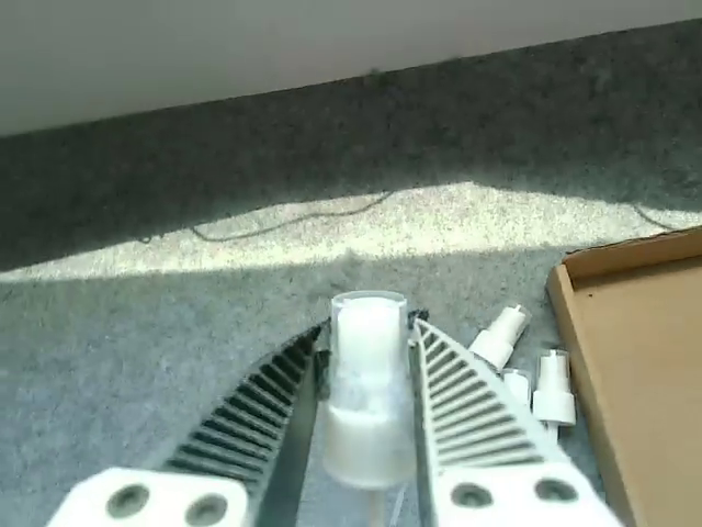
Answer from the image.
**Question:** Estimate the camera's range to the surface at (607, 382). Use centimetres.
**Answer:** 28.8

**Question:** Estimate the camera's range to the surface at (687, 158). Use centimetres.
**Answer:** 32.0

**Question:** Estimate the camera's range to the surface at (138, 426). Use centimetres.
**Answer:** 33.6

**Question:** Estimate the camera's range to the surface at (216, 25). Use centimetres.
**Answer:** 34.0

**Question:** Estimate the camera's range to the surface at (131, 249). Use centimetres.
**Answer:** 38.0

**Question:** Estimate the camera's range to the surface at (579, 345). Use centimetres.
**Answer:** 26.0

